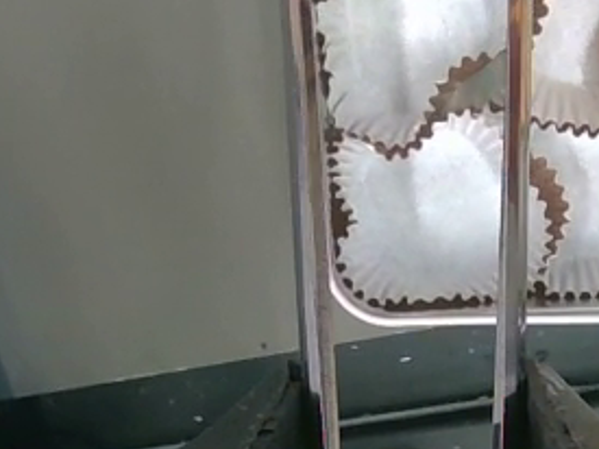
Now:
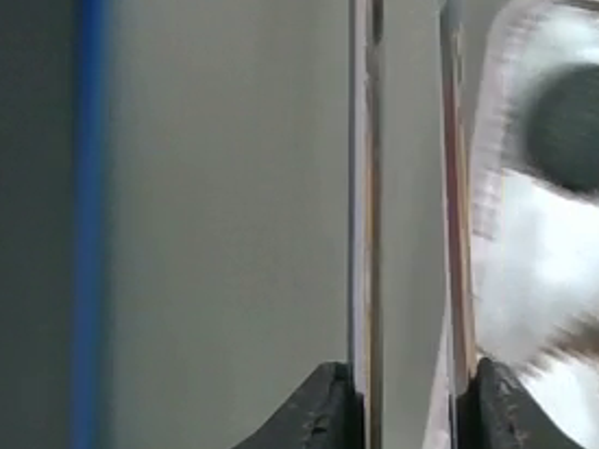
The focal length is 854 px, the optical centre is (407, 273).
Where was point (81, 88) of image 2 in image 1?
out of view
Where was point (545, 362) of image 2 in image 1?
[434, 132]
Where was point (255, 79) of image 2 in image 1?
out of view
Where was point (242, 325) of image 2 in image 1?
[98, 188]
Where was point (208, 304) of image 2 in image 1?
[53, 174]
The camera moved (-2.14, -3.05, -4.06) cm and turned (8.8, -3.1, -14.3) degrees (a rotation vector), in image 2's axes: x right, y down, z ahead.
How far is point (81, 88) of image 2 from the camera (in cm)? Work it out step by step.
Match in image 1: out of view, so can't triangulate
Estimated depth ~ 35.5 cm
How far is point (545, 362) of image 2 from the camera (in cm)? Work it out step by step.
Match in image 1: (434, 132)
Lens distortion: small
Corrected for the turn = (434, 132) rotated by (-8.8, 3.1, 14.3) degrees = (497, 279)
Shift in y = 279 - 362 = -83 px
Pixels from centre = 279 - 273 = 6 px
Depth = (focal length * move down - pixels from centre * move ahead) / shift = (854 * (-3.05) - 6 * (-4.06)) / (-83) = (-2604.7 - (-24.36)) / (-83) = -2580.34 / (-83) = 31.1 cm
